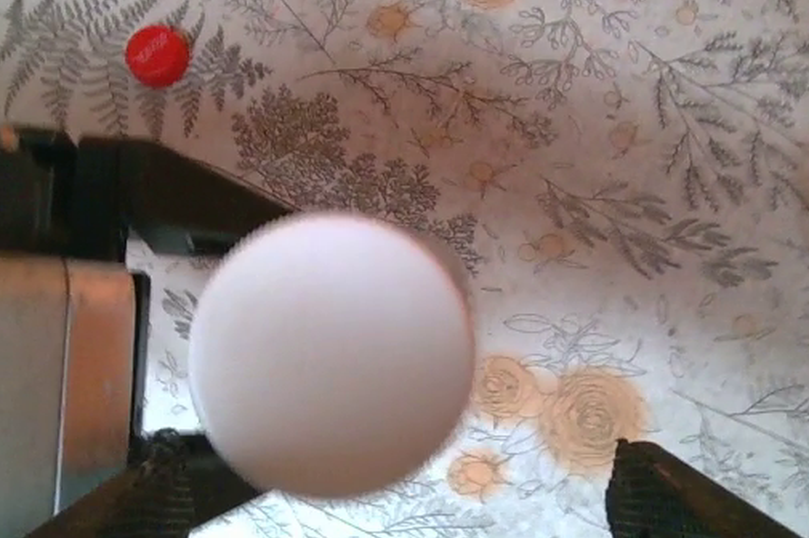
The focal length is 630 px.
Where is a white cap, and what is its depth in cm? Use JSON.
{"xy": [332, 343], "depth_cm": 8.2}
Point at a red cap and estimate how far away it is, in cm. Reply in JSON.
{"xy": [157, 50], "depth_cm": 31.1}
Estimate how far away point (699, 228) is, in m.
0.277
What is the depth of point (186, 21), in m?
0.326
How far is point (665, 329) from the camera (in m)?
0.271
